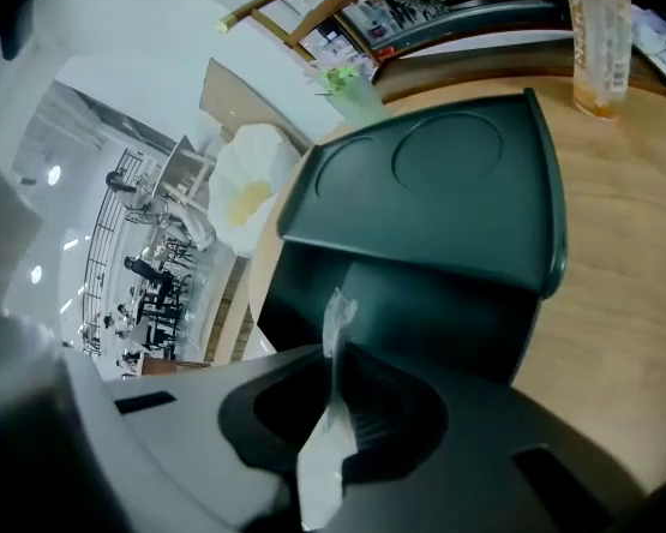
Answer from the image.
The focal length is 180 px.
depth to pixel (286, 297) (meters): 0.235
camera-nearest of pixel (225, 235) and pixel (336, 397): pixel (336, 397)
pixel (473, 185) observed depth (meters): 0.086
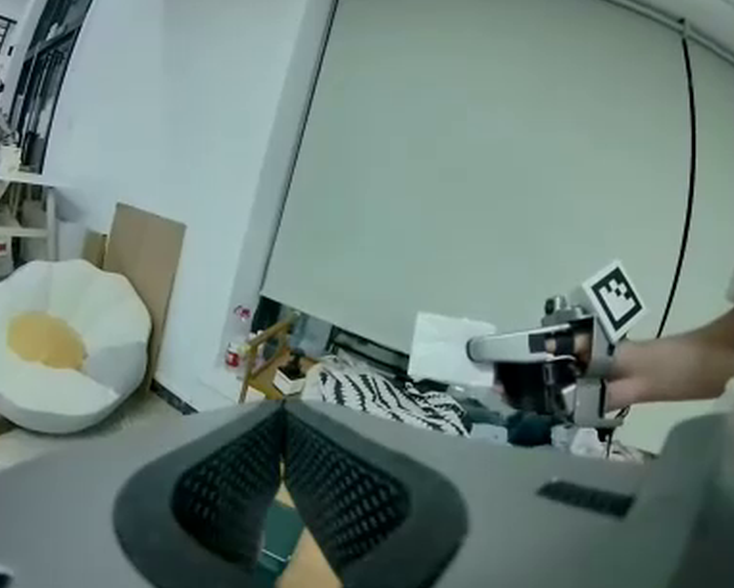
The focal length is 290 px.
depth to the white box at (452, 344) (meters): 0.317
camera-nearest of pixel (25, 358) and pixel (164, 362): pixel (25, 358)
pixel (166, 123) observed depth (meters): 1.104
